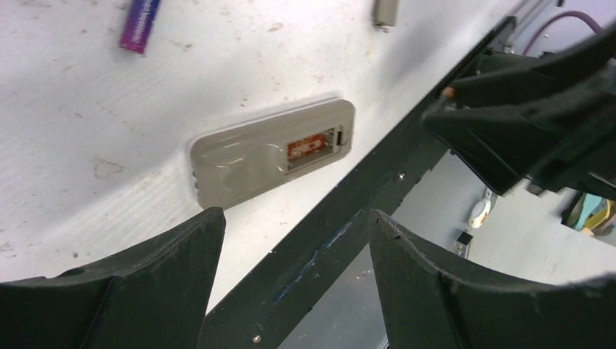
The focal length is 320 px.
If the arm is centered on the black strip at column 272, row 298 and needs to be centered on the purple battery at column 144, row 14, does it move left or right in the camera view?

Left.

If a robot that mixes up left and right were told to grab the one on the right in this view, which of the purple battery at column 144, row 14 or the black strip would it grab?

The purple battery.

Does the black strip fall short of being as far from the camera as the purple battery at column 144, row 14?

No.

A laser rangefinder at the camera fires one pulse that strikes both the black strip and the purple battery at column 144, row 14. Does the reflection off the black strip come back later?

Yes.

If the photo were read like a map with north at the top, which of the purple battery at column 144, row 14 or the black strip would be further south?

The black strip.

